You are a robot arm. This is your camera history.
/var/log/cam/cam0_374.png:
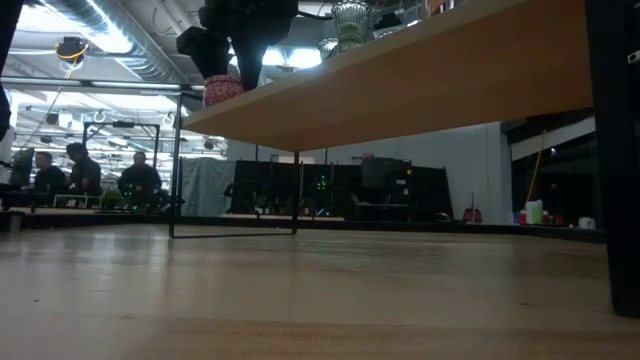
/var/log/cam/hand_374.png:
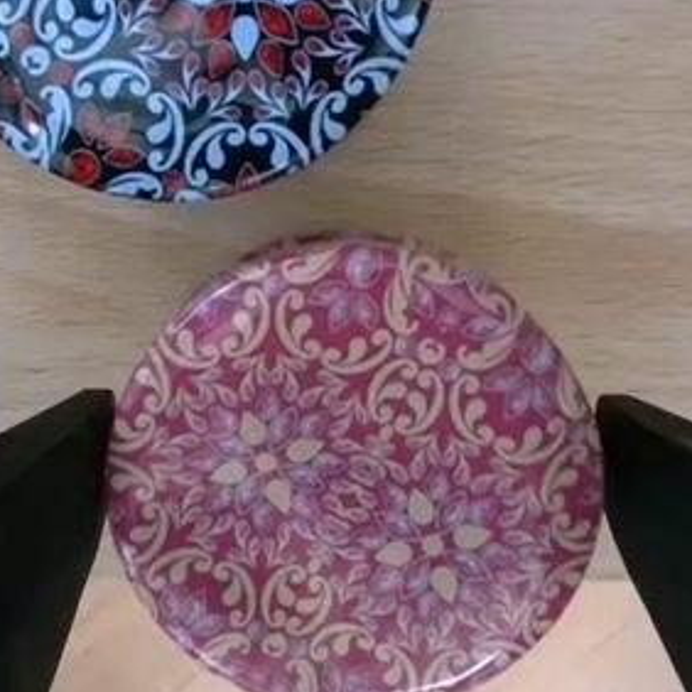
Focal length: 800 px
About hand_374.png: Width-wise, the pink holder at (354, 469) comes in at 57 mm.
